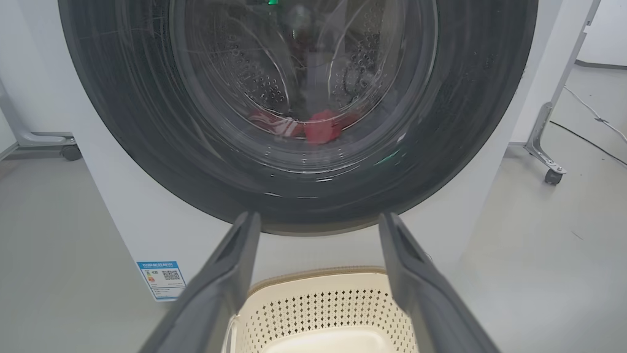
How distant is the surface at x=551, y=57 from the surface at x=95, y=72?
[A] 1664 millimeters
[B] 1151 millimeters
B
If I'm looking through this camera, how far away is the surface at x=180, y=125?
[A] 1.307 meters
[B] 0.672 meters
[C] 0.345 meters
C
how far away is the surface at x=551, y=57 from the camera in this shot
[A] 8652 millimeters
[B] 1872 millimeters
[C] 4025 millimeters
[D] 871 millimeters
D
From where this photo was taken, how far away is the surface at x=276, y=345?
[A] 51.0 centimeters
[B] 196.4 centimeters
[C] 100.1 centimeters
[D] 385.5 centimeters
A
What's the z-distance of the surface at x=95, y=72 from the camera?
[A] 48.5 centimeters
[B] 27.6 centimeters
B
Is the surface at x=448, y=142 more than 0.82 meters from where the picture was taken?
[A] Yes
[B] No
B
